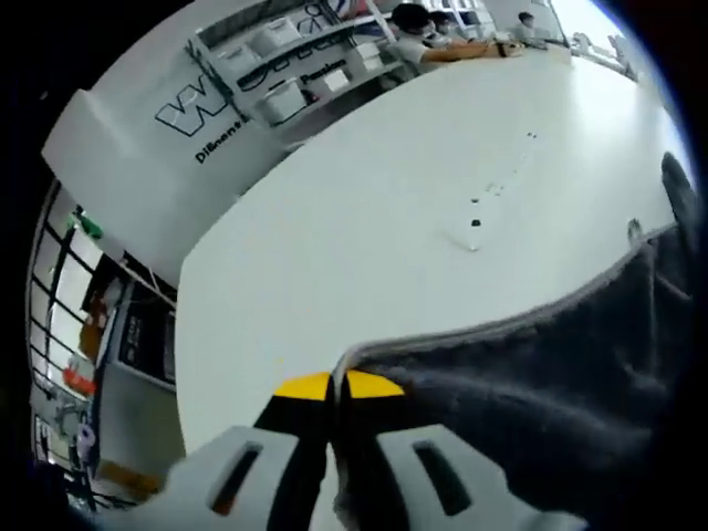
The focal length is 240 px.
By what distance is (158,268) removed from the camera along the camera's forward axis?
1.70 metres

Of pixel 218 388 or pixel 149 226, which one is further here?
pixel 149 226

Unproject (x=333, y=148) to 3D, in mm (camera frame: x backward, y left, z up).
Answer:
(-517, 34, 284)

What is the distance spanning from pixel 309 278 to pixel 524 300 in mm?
238

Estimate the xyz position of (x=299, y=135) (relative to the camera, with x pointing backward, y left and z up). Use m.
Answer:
(-1.865, 0.443, 1.189)

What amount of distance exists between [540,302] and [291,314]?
258 millimetres

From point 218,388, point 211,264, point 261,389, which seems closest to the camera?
point 261,389

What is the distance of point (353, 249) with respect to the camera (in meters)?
0.28

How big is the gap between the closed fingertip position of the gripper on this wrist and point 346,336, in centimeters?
9.2

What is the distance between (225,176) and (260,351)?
199.5 centimetres

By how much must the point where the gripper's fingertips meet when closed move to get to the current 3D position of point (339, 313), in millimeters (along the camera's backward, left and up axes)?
(-110, 6, 1)

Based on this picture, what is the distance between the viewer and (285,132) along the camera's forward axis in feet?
5.90

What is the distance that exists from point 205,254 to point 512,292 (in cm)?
63.8

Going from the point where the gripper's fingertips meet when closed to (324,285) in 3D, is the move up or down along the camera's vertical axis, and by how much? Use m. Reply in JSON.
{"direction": "up", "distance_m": 0.027}

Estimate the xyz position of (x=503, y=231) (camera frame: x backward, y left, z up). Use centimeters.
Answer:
(-19.4, -15.7, 3.4)

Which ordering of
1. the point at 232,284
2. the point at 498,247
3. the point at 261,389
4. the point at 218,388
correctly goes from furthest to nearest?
the point at 232,284 → the point at 218,388 → the point at 261,389 → the point at 498,247

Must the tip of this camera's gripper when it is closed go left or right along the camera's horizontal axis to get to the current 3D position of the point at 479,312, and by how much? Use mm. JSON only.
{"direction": "right", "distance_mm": 111}

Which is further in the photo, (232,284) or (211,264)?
(211,264)

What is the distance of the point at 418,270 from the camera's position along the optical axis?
220mm

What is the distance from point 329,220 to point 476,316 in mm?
241

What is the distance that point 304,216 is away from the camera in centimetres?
37.9

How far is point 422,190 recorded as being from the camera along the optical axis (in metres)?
0.28

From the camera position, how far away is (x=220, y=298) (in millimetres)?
367

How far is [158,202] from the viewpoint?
4.934 feet

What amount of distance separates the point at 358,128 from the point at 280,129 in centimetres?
138.6

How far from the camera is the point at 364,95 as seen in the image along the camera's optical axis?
194.2 cm

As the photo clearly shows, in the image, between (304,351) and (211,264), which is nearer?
(304,351)
